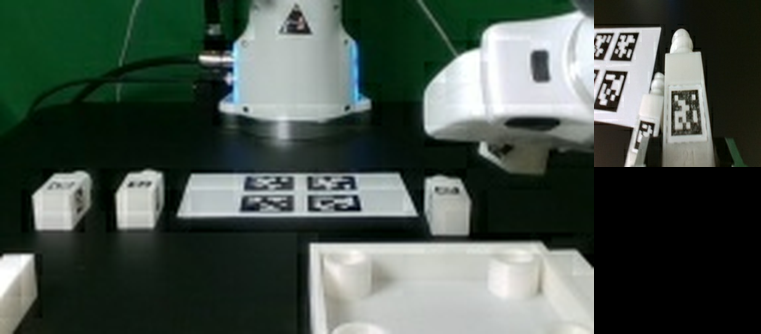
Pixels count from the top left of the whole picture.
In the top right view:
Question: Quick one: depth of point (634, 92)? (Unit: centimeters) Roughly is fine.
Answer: 19 centimeters

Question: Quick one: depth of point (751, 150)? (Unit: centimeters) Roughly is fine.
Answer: 14 centimeters

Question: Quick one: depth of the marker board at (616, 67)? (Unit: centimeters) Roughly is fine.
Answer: 22 centimeters

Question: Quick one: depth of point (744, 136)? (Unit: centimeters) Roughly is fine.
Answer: 15 centimeters

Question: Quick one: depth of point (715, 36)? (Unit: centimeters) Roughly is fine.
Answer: 22 centimeters

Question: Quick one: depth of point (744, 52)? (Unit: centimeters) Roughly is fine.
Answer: 20 centimeters

